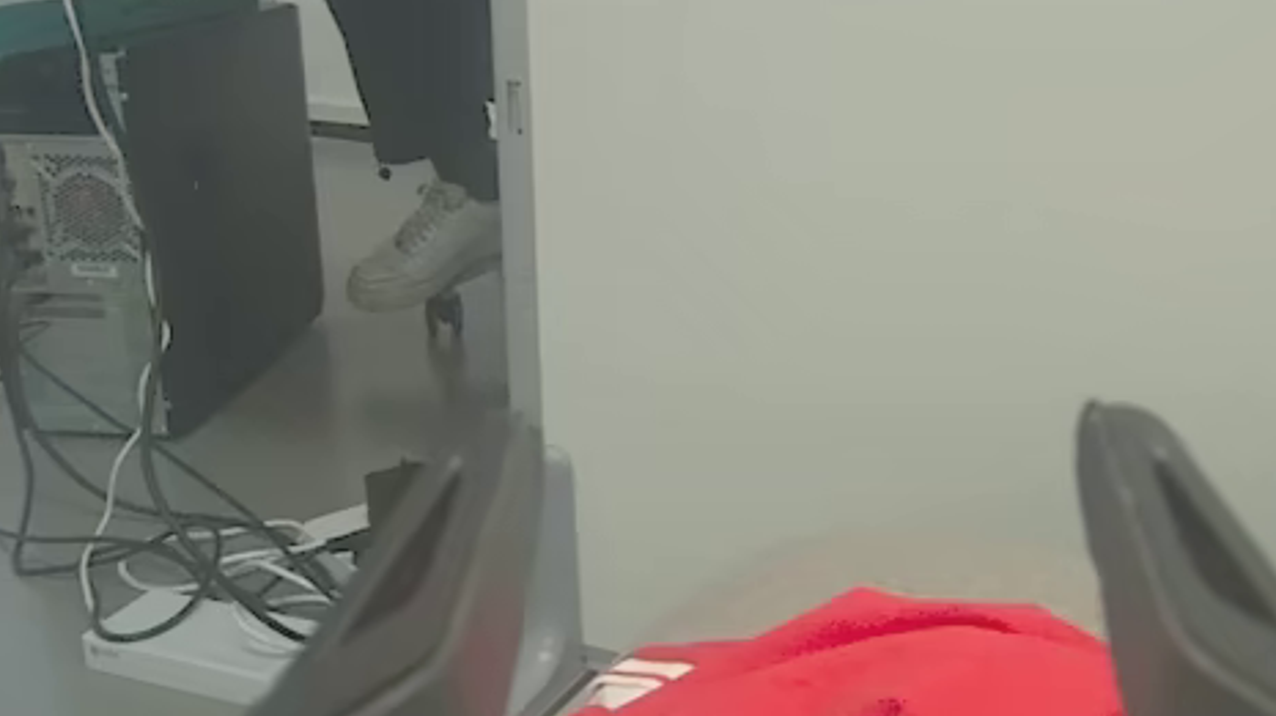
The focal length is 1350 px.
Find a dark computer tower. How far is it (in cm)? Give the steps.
Pixel: (204, 80)
Endpoints: (127, 42), (180, 431)
Size in the image = sqrt((180 - 127)^2 + (431 - 42)^2) = 393 px
Real size ≈ 45.2 cm
Distance from the camera = focal length * real size / size in the image = 1350 * 45.2 / 393 = 155.3 cm
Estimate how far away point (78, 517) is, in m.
1.392
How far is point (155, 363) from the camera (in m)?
1.519
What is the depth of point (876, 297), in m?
0.867
